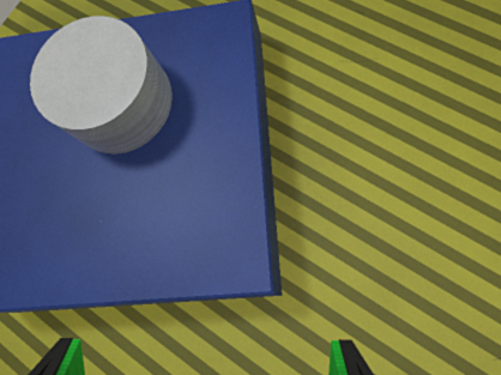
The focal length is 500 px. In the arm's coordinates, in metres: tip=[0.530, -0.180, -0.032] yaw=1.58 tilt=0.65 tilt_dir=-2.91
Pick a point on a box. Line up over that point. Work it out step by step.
Box: pixel (143, 197)
Where the gripper would land if lowered vertically: (246, 342)
Offset right in the picture ≈ -0.034 m
Offset up in the picture ≈ 0.051 m
Picture right, in the arm's axes = (cos(yaw), sin(yaw)) = (cos(1.58), sin(1.58)) = (-0.009, 1.000)
Picture up, in the arm's axes = (-sin(yaw), cos(yaw)) = (-1.000, -0.009)
Move = offset right * picture right + offset up * picture up = -0.034 * (-0.009, 1.000) + 0.051 * (-1.000, -0.009) = (-0.051, -0.034) m
New position = tip + move = (0.530, -0.180) + (-0.051, -0.034) = (0.479, -0.214) m
Distance to move = sqrt((-0.051)^2 + (-0.034)^2) = 0.061 m
Lined up already (within 0.02 m)? 0.061 >= 0.02, so no
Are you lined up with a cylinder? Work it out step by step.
Cylinder: pixel (101, 85)
Where the gripper would land if lowered vertically: (246, 342)
Offset right in the picture ≈ -0.040 m
Offset up in the picture ≈ 0.083 m
Picture right, in the arm's axes = (cos(yaw), sin(yaw)) = (cos(1.58), sin(1.58)) = (-0.009, 1.000)
Picture up, in the arm's axes = (-sin(yaw), cos(yaw)) = (-1.000, -0.009)
Move = offset right * picture right + offset up * picture up = -0.040 * (-0.009, 1.000) + 0.083 * (-1.000, -0.009) = (-0.083, -0.041) m
New position = tip + move = (0.530, -0.180) + (-0.083, -0.041) = (0.447, -0.221) m
Distance to move = sqrt((-0.083)^2 + (-0.041)^2) = 0.093 m
Lined up (within 0.02 m)? 0.093 >= 0.02, so no
